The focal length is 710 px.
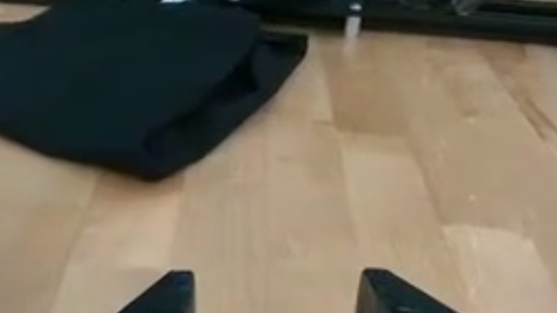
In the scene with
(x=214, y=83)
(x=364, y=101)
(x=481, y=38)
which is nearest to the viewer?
(x=214, y=83)

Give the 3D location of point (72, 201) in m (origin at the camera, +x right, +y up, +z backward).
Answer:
(-0.110, -0.024, -0.366)

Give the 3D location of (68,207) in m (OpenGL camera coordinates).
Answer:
(-0.110, -0.027, -0.360)

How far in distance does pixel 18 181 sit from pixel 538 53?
467mm

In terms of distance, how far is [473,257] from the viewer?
36.3cm

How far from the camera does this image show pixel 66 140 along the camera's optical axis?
398mm

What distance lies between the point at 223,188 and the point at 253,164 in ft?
0.109

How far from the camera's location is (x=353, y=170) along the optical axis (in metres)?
0.428

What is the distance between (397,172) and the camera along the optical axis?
1.415 ft

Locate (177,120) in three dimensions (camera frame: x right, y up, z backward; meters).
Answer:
(-0.062, 0.021, -0.420)

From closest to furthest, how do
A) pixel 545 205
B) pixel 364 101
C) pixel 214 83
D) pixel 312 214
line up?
pixel 312 214
pixel 545 205
pixel 214 83
pixel 364 101

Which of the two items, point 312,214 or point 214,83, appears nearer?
point 312,214

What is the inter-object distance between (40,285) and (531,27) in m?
0.517

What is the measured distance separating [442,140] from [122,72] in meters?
0.217

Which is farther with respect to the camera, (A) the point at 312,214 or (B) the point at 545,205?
(B) the point at 545,205

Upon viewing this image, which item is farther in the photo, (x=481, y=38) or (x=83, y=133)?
(x=481, y=38)

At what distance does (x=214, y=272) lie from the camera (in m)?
0.328

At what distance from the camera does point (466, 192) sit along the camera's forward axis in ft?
1.376

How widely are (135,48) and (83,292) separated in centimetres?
24.2

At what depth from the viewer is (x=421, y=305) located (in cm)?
9.2

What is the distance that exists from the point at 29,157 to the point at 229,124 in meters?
0.125

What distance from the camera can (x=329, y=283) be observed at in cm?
33.2

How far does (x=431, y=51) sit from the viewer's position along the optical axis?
2.035ft
